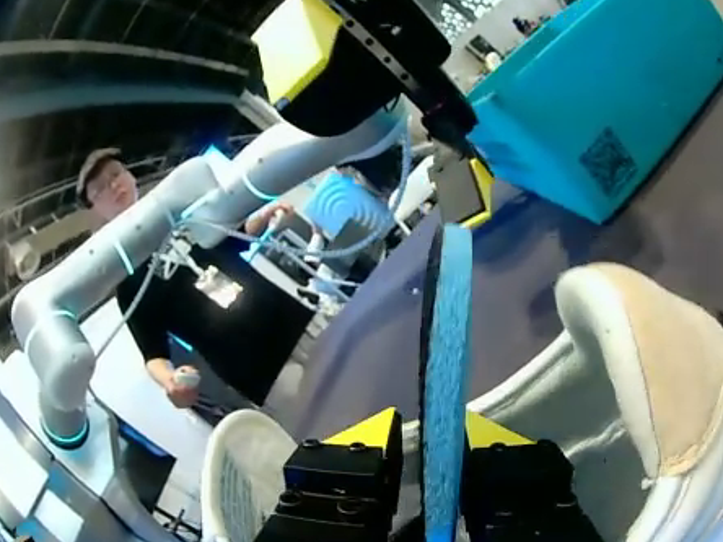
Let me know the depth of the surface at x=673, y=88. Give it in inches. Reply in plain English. Approximately 6.7 inches.
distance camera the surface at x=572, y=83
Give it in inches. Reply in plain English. 7.5 inches from the camera.
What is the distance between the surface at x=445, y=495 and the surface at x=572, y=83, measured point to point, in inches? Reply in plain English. Estimated: 10.5 inches.
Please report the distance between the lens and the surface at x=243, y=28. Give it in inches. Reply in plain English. Roughly 206.0 inches.
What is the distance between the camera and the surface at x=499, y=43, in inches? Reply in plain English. It's roughly 223.9 inches from the lens.
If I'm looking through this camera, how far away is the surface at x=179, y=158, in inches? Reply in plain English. The depth is 246.5 inches.
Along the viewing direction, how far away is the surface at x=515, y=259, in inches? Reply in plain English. 13.1 inches from the camera.
